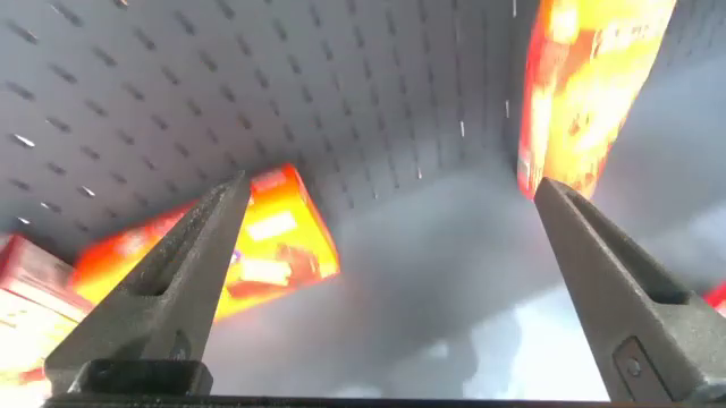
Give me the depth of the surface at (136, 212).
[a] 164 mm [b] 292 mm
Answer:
[b]
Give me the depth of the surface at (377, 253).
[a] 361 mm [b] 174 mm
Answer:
[a]
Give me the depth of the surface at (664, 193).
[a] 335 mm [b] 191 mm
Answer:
[a]
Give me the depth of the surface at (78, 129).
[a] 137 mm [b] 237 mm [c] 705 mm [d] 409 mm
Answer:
[b]
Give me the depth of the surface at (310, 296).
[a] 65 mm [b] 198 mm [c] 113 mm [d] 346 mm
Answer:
[d]
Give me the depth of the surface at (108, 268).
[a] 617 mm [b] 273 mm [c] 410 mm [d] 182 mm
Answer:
[b]
